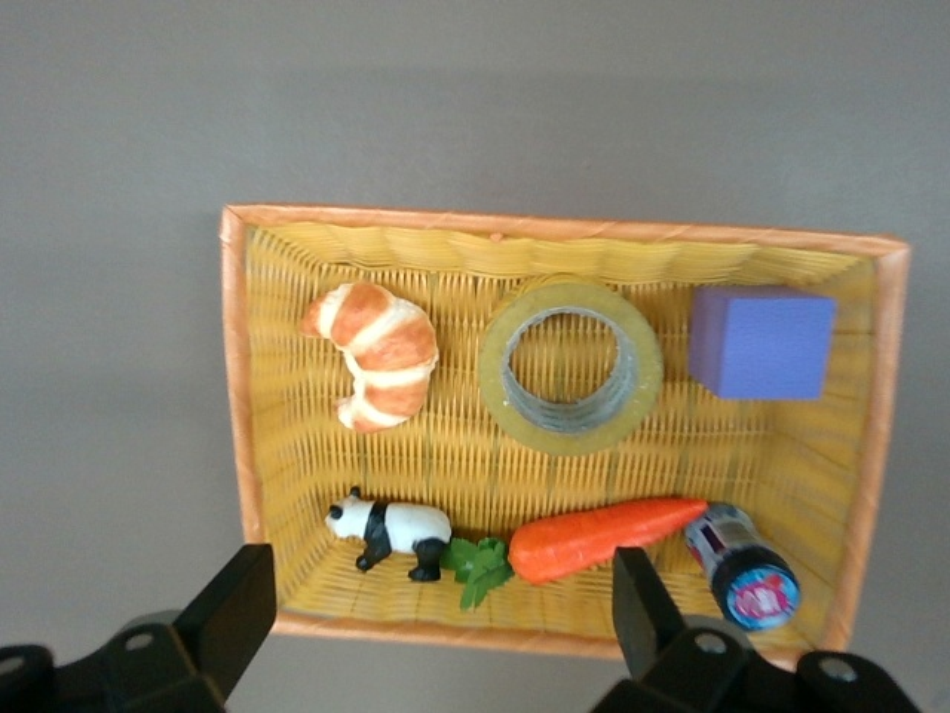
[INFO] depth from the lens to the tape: 36.9 centimetres
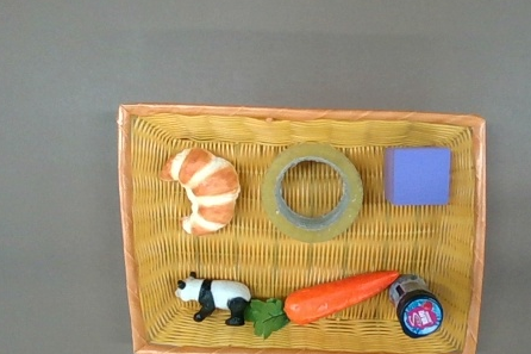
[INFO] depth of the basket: 56.9 centimetres
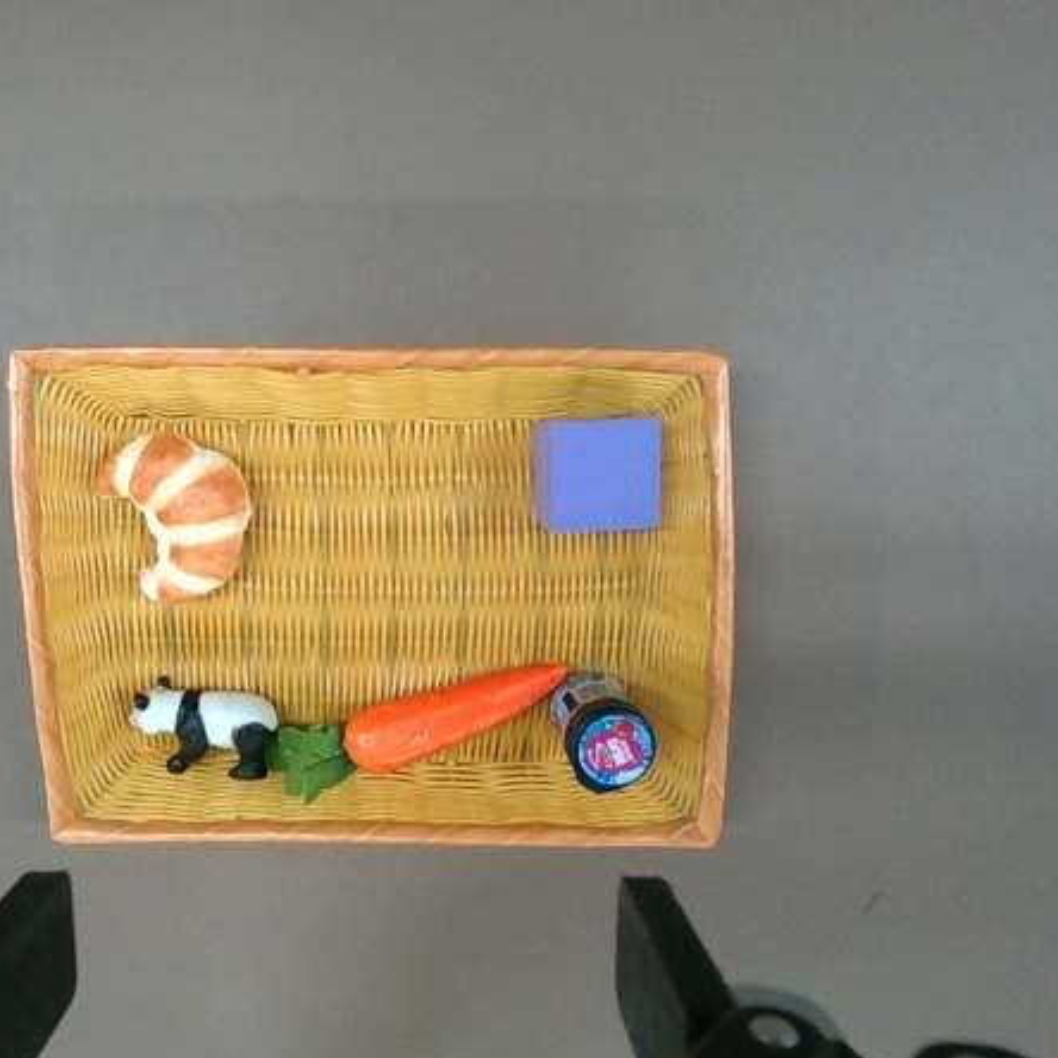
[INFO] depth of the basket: 57.9 centimetres
